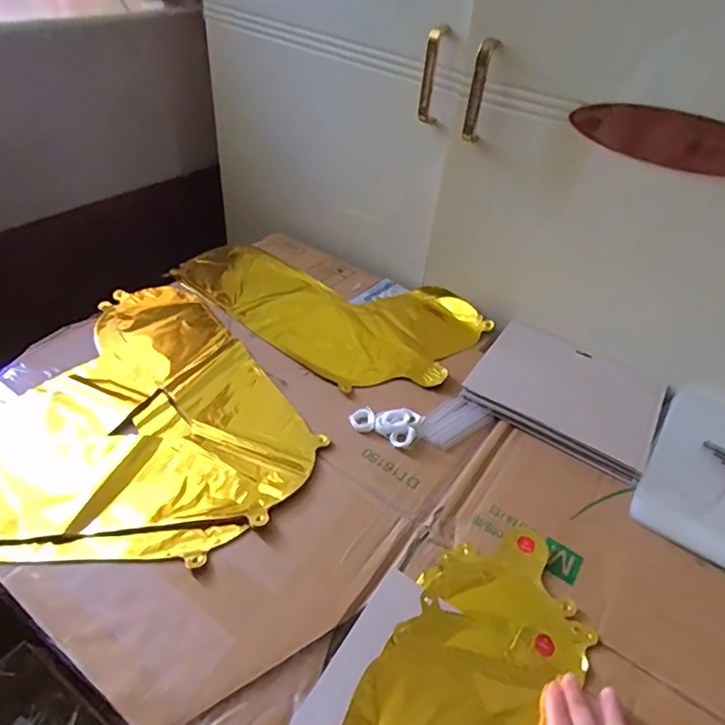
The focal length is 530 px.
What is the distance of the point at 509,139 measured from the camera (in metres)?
0.628

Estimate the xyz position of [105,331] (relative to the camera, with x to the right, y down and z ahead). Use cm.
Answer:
(-31.6, -3.8, 65.7)

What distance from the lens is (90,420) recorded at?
0.537 meters

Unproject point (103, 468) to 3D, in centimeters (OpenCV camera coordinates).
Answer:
(-24.1, 9.9, 49.7)

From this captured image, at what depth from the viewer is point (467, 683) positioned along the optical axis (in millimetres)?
388

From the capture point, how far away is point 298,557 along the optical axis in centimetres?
44.7

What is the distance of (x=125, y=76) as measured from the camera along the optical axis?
36.52 inches

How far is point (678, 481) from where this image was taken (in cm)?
64.1

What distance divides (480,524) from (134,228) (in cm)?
92.2

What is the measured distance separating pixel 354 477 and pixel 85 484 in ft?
0.805

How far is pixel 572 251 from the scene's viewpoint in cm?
68.0

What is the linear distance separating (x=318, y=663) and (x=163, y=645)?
0.114m

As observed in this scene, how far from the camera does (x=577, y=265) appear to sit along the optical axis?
0.685 metres

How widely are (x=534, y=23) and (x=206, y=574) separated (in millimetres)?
643

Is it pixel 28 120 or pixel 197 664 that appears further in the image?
pixel 28 120

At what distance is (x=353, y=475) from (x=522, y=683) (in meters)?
0.219

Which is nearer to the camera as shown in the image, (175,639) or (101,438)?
(175,639)

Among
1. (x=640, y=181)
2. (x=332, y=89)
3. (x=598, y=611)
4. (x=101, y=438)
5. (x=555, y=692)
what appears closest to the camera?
(x=555, y=692)

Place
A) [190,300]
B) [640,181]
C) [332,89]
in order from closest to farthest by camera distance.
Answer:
[640,181] < [190,300] < [332,89]

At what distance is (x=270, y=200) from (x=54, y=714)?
0.987 metres

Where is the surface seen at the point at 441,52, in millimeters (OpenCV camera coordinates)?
(90, -356, 612)

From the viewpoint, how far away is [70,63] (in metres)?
0.817

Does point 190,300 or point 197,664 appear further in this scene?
point 190,300
